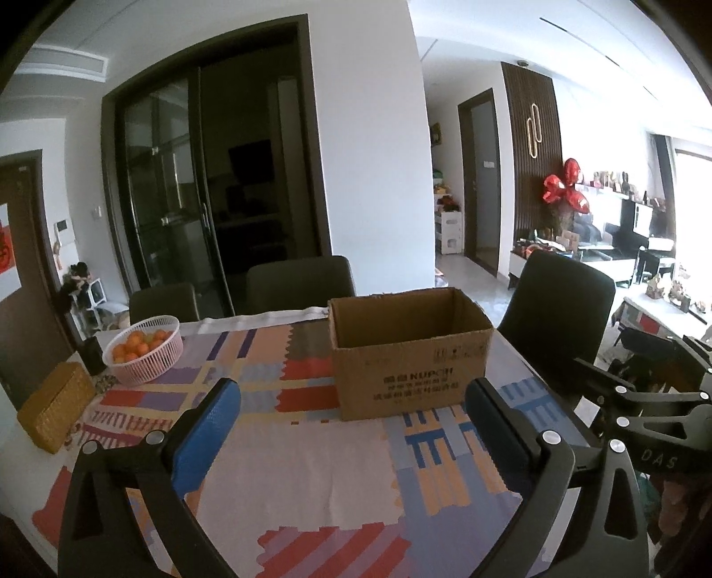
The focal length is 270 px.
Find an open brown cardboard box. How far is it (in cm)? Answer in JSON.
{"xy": [412, 351], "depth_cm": 34.9}
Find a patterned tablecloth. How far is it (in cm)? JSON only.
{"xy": [303, 467], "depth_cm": 33.5}
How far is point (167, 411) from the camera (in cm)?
43.0
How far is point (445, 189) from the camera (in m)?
3.652
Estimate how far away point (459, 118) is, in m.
2.780
